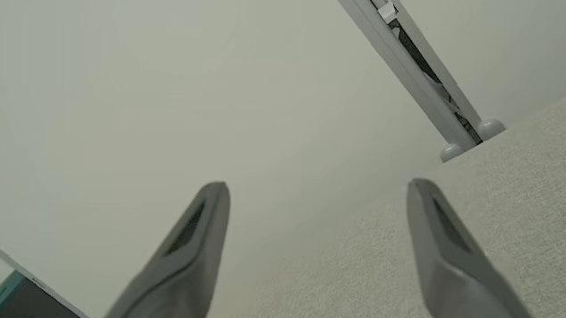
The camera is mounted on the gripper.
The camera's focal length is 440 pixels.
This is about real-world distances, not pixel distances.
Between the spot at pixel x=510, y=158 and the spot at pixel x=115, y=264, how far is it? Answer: The distance separating the spot at pixel x=115, y=264 and the spot at pixel x=510, y=158 is roughly 88.2 centimeters.
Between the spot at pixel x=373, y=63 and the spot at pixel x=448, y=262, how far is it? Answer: The distance separating the spot at pixel x=448, y=262 and the spot at pixel x=373, y=63 is roughly 60.6 centimeters.
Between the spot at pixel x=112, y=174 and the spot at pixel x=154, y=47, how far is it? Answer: The distance separating the spot at pixel x=154, y=47 and the spot at pixel x=112, y=174 is roughly 28.8 centimeters.
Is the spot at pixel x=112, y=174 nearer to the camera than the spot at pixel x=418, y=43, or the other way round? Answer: Of the spot at pixel x=418, y=43 and the spot at pixel x=112, y=174, nearest the camera position is the spot at pixel x=418, y=43.
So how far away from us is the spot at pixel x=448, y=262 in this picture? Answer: The spot at pixel x=448, y=262 lies at roughly 8.5 centimeters from the camera.
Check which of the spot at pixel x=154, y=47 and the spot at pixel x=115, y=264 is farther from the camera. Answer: Comparing how far the spot at pixel x=154, y=47 and the spot at pixel x=115, y=264 are from the camera, the farther is the spot at pixel x=115, y=264.
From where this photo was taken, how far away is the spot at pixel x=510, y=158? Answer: The estimated depth of the spot at pixel x=510, y=158 from the camera is 36.0 centimeters.
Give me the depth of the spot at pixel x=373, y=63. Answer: From where the picture was taken, the spot at pixel x=373, y=63 is about 65.8 centimeters away.
